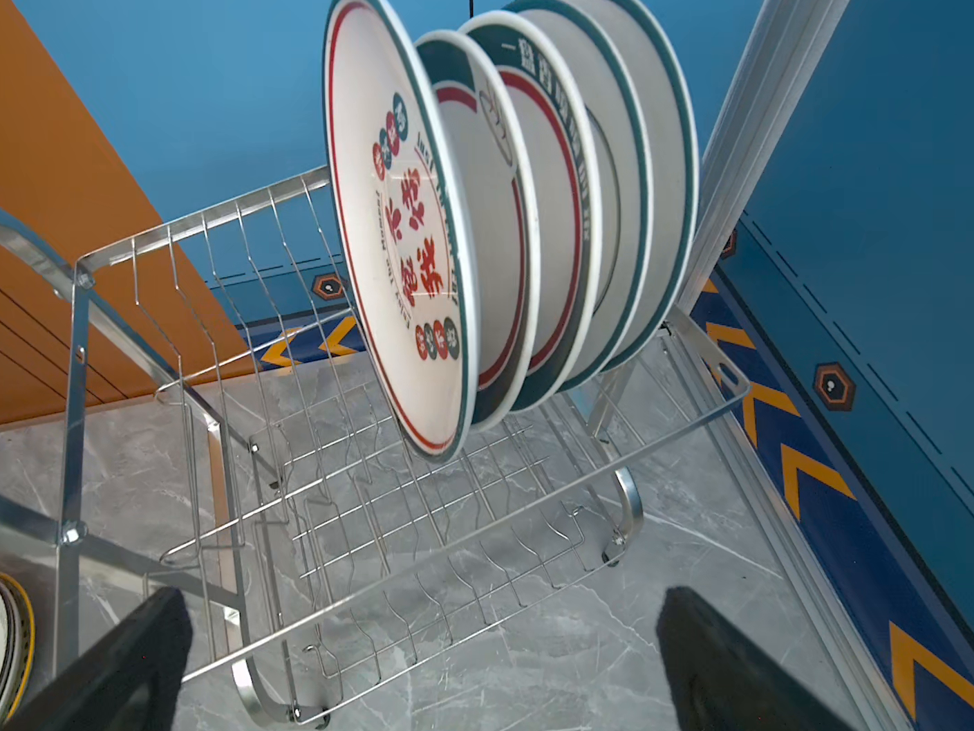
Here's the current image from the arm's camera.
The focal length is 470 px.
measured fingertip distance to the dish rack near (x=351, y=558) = 44.0 centimeters
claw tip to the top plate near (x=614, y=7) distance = 20.1 centimeters
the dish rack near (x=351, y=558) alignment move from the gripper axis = left by 8.9 centimeters and down by 32.0 centimeters
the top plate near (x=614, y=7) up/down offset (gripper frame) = up by 11.7 centimeters
